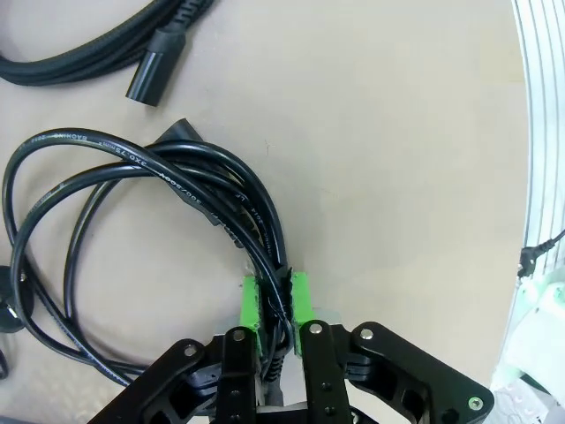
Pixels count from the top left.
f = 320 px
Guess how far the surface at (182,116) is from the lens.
132 mm
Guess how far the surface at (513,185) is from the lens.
159 mm
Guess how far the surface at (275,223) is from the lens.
136 mm
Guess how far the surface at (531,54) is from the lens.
269 mm
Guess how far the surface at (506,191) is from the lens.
160 mm
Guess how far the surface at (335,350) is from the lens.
101 mm
